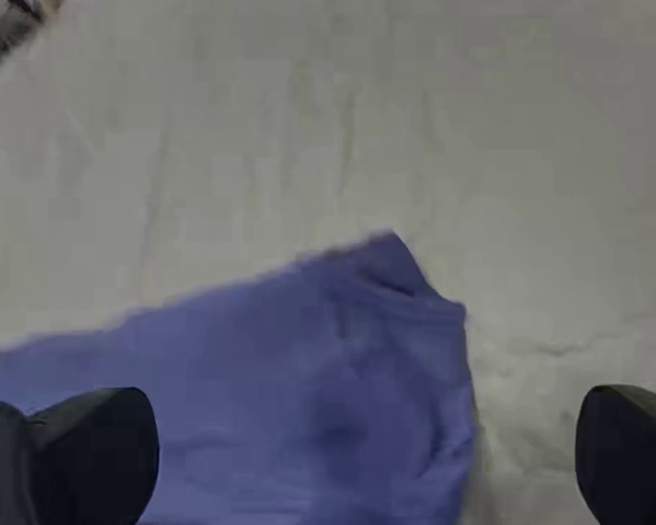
<question>Which of the two, the spot at pixel <96, 148> or the spot at pixel <176, 318>, is further from the camera?
Options: the spot at pixel <176, 318> | the spot at pixel <96, 148></question>
<answer>the spot at pixel <96, 148></answer>
<question>How much extra depth does the spot at pixel <347, 186> have over the spot at pixel <298, 485>?
Options: 7.0 cm | 5.0 cm</question>
<answer>7.0 cm</answer>
<question>Measure the straight-line distance from the spot at pixel <134, 96> to the spot at pixel <110, 27>.
Options: 11.4 cm | 21.3 cm | 39.9 cm | 6.1 cm</question>
<answer>39.9 cm</answer>
<question>Depth of the spot at pixel <110, 27> from the viewer?
Options: 37.2 cm | 71.1 cm | 19.4 cm</question>
<answer>71.1 cm</answer>
<question>Tell me if the spot at pixel <134, 96> is nearer to the camera than 21 cm.
Options: No | Yes</question>
<answer>No</answer>
